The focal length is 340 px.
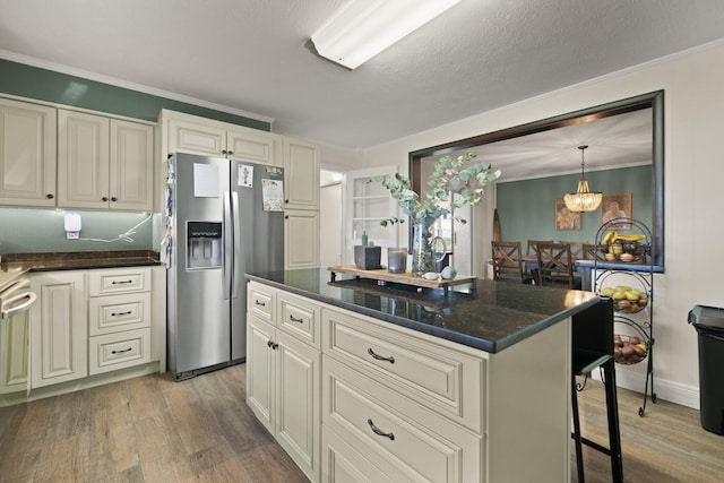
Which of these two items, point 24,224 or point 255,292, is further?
point 24,224

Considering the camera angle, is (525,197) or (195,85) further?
(525,197)

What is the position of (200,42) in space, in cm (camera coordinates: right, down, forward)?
(-106, -131, 221)

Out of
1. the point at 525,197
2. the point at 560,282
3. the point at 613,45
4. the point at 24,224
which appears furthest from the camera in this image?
the point at 525,197

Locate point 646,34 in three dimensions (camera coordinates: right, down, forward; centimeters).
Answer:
(176, -128, 208)

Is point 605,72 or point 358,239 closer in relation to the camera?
point 605,72

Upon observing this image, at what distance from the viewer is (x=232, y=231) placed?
2.81 meters

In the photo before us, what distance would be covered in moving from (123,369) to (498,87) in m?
3.80

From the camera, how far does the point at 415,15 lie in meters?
1.76

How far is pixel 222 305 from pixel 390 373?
2.12m

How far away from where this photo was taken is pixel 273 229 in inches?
122

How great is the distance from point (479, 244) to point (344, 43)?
5565mm

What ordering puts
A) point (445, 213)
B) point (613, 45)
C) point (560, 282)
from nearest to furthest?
point (445, 213)
point (613, 45)
point (560, 282)

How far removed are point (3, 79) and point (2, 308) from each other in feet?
6.56

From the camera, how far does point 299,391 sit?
1511 mm

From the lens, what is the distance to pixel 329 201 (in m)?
6.67

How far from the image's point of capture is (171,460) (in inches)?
66.0

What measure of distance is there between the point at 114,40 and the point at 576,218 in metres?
6.67

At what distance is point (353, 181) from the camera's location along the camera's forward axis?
15.6 ft

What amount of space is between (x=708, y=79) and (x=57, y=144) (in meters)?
4.53

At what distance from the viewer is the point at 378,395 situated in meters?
1.11

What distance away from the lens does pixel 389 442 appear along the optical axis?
1.07 m

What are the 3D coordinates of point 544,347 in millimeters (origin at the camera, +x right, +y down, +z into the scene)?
(577, 336, 1060)
